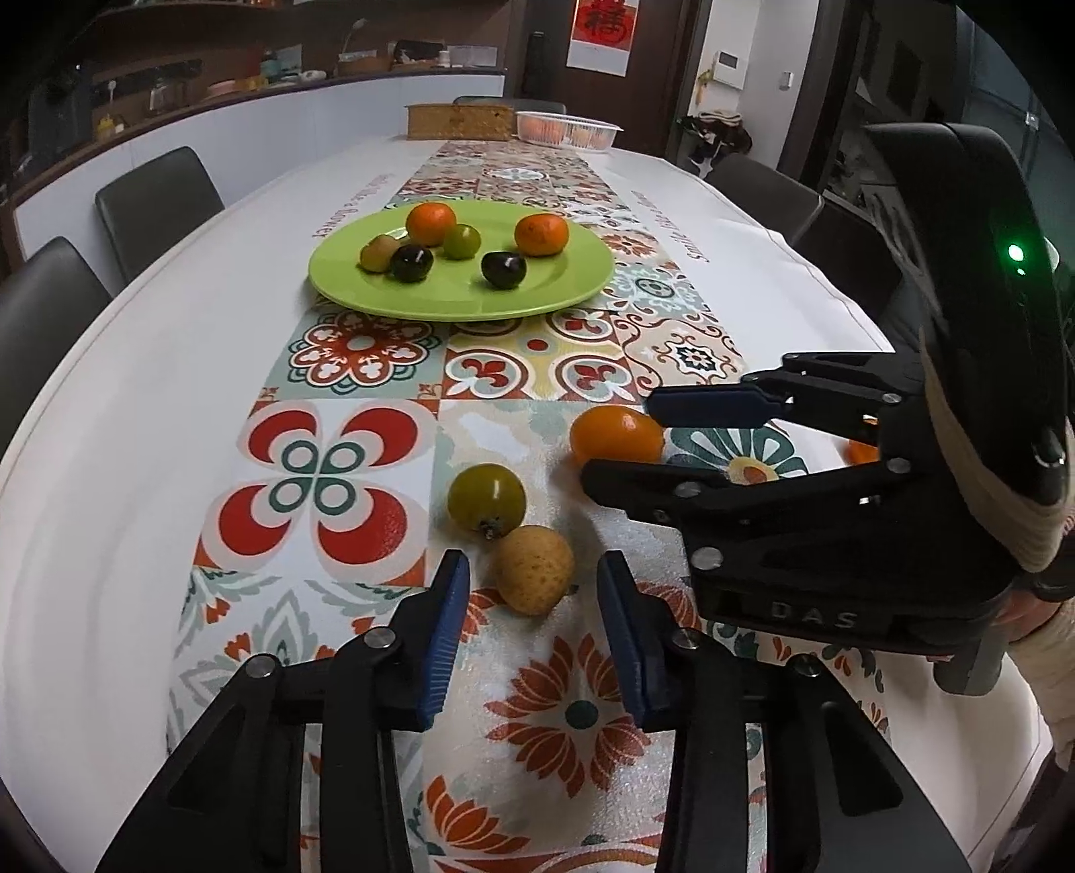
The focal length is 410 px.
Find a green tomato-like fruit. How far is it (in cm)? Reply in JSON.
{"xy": [486, 499], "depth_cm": 13.1}
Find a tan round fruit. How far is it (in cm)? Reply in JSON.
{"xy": [535, 569], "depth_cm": 11.8}
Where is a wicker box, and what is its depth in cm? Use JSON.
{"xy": [461, 121], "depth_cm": 71.7}
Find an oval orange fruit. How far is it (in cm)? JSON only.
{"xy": [615, 435], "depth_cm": 15.0}
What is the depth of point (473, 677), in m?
0.11
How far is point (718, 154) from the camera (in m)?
1.47
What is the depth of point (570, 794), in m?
0.09
